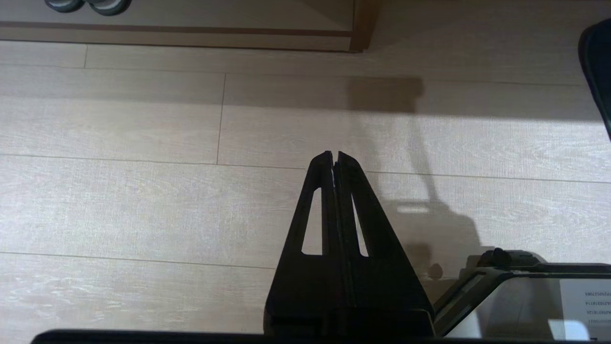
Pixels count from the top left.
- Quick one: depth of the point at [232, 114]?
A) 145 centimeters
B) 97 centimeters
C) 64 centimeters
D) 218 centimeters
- C)
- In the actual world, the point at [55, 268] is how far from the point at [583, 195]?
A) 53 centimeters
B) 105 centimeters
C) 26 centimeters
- B)
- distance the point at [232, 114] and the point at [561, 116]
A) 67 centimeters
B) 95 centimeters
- A)
